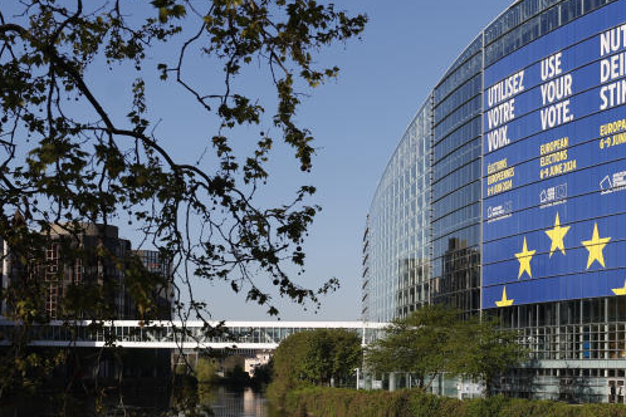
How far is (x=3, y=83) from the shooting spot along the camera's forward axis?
9.37m

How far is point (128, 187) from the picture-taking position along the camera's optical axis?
10.4m

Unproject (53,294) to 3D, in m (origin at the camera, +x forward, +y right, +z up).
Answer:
(11.98, -3.04, -1.01)

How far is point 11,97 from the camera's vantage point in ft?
32.3

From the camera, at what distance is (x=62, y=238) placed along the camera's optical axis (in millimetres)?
10379

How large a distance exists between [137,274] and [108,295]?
766 millimetres

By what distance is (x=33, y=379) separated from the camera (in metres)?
11.4

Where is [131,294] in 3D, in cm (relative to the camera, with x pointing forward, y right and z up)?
(956, -170, -81)

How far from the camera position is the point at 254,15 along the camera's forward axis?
1040cm

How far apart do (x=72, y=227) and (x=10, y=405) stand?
8.00 feet

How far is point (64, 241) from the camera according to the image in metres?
10.3

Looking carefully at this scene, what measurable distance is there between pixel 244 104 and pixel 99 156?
5.14 feet

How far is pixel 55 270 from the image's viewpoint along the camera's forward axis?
37.7 ft

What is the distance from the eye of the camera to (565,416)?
78.2m

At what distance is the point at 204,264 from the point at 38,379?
2.46m

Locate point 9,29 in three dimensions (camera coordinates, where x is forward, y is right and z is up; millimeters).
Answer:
(10144, -2959, 1737)
